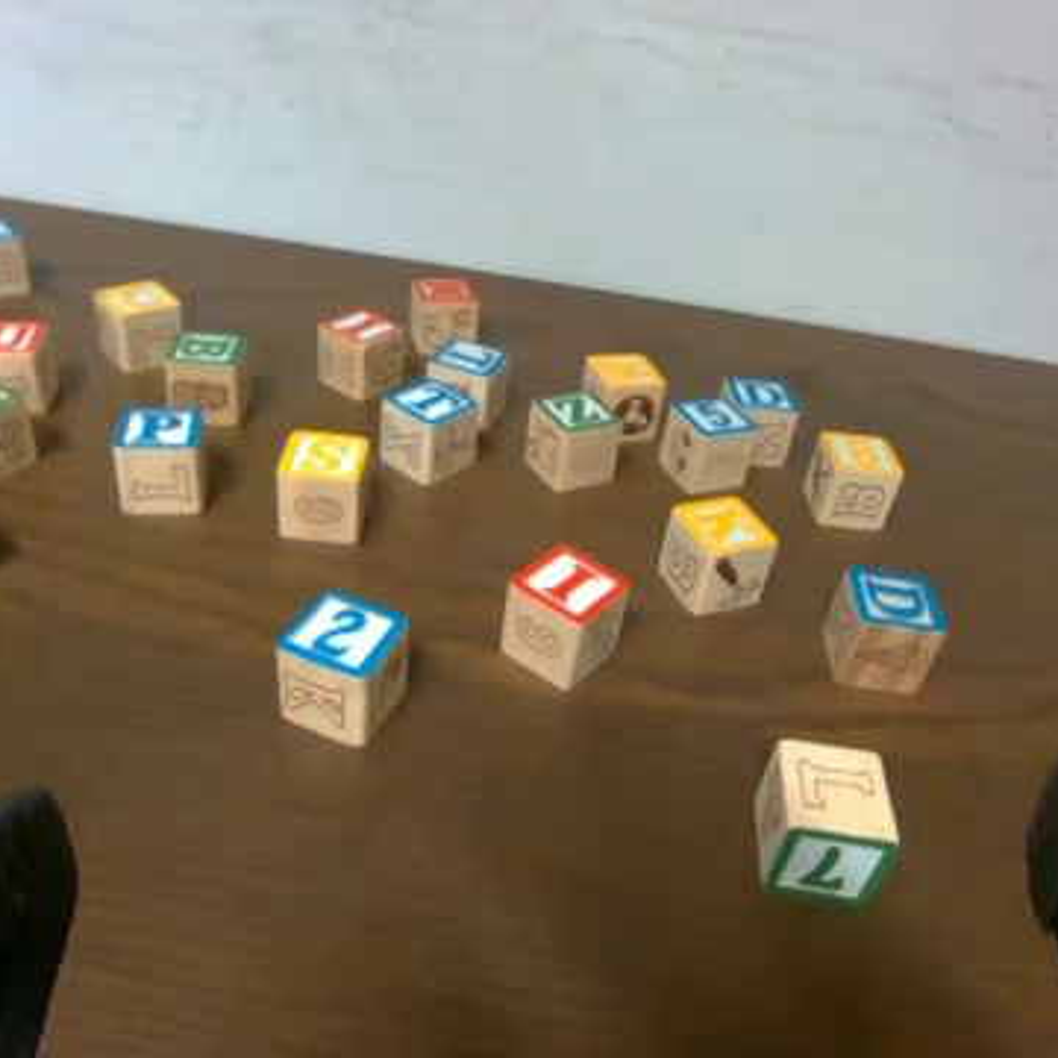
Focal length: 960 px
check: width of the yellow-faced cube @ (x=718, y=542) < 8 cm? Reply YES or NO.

YES.

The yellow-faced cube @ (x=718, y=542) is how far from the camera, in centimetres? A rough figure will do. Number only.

34

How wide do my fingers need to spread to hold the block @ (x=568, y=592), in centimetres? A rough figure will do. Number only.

4

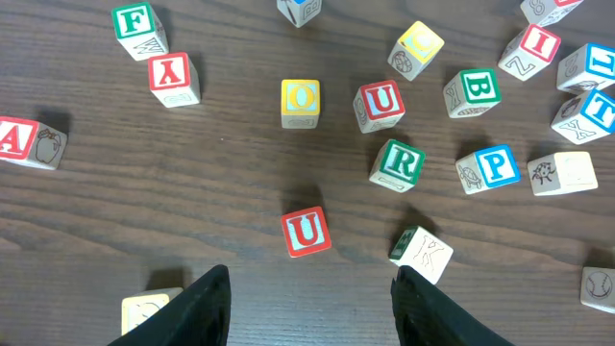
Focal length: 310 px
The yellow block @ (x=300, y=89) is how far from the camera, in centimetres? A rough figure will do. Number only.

24

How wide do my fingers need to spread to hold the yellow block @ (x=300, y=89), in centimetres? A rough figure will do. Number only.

3

